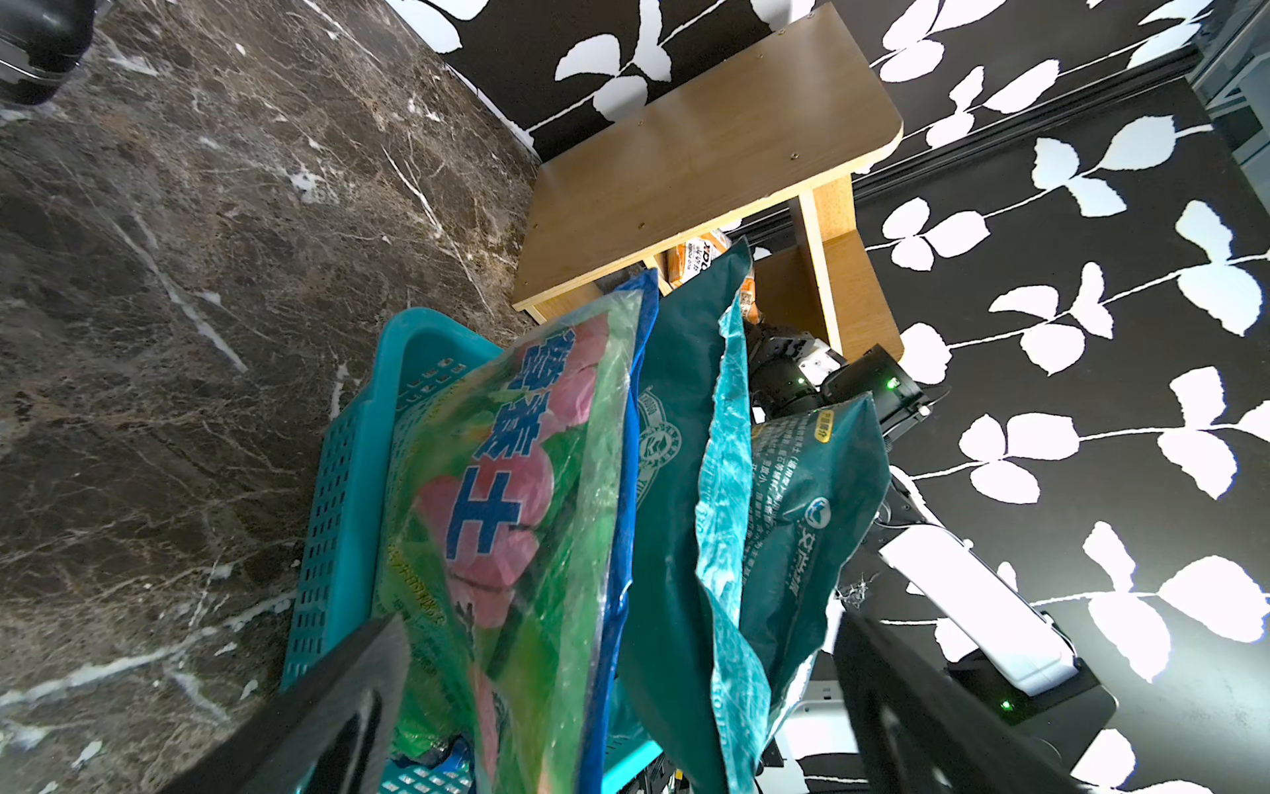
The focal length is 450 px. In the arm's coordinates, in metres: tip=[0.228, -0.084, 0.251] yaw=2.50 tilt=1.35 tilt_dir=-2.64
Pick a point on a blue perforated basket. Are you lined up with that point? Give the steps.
Blue perforated basket: at (430, 351)
Spot straight below the gripper: (126, 686)
Gap right in the image ≈ 0.023 m
Gap up in the image ≈ 0.147 m
Image right, in the arm's axes = (cos(yaw), sin(yaw)) = (cos(2.50), sin(2.50)) = (-0.801, 0.598)
Image up, in the arm's axes = (-sin(yaw), cos(yaw)) = (-0.598, -0.801)
Move = gap right * image right + gap up * image up = 0.023 * (-0.801, 0.598) + 0.147 * (-0.598, -0.801) = (-0.106, -0.104) m
Target = tip + move = (0.228, -0.084) + (-0.106, -0.104) = (0.122, -0.188) m
Length of the move = sqrt((-0.106)^2 + (-0.104)^2) = 0.148 m
Lined up (within 0.02 m)? 0.148 >= 0.02, so no
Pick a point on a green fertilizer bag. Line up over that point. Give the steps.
Green fertilizer bag: at (822, 475)
Spot straight below the gripper: (126, 686)
Gap right in the image ≈ 0.109 m
Gap up in the image ≈ 0.071 m
Image right, in the arm's axes = (cos(yaw), sin(yaw)) = (cos(2.50), sin(2.50)) = (-0.801, 0.598)
Image up, in the arm's axes = (-sin(yaw), cos(yaw)) = (-0.598, -0.801)
Move = gap right * image right + gap up * image up = 0.109 * (-0.801, 0.598) + 0.071 * (-0.598, -0.801) = (-0.130, 0.008) m
Target = tip + move = (0.228, -0.084) + (-0.130, 0.008) = (0.098, -0.076) m
Length of the move = sqrt((-0.130)^2 + 0.008^2) = 0.130 m
Lined up before moving (within 0.02 m)? 0.130 >= 0.02, so no
